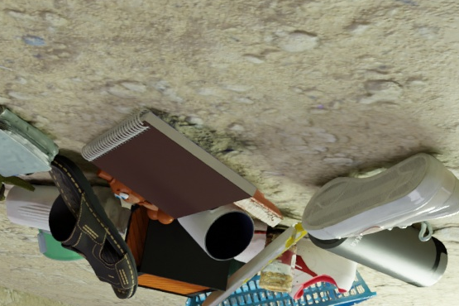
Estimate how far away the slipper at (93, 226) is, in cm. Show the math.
Edges: (51, 162), (133, 295)
Actual size parallel to the image plane ≈ 23.7 cm
Size in pixels = √((133 − 51)² + (295 − 162)²) = 156 px
Focal length ≈ 760 px
Distance = focal length × actual size ÷ size in pixels = 760 × 23.7 ÷ 156 = 115.5 cm
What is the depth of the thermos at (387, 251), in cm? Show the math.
Edges: (310, 235), (433, 285)
Actual size parallel to the image plane ≈ 19.3 cm
Size in pixels = √((433 − 310)² + (285 − 235)²) = 133 px
Distance = focal length × actual size ÷ size in pixels = 760 × 19.3 ÷ 133 = 110.3 cm
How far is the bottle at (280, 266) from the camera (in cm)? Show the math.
Edges: (294, 242), (289, 292)
Actual size parallel to the image plane ≈ 8.6 cm
Size in pixels = √((294 − 289)² + (292 − 242)²) = 50 px
Distance = focal length × actual size ÷ size in pixels = 760 × 8.6 ÷ 50 = 130.7 cm
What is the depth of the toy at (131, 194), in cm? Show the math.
Edges: (97, 174), (172, 222)
Actual size parallel to the image plane ≈ 13.1 cm
Size in pixels = √((172 − 97)² + (222 − 174)²) = 89 px
Distance = focal length × actual size ÷ size in pixels = 760 × 13.1 ÷ 89 = 111.9 cm
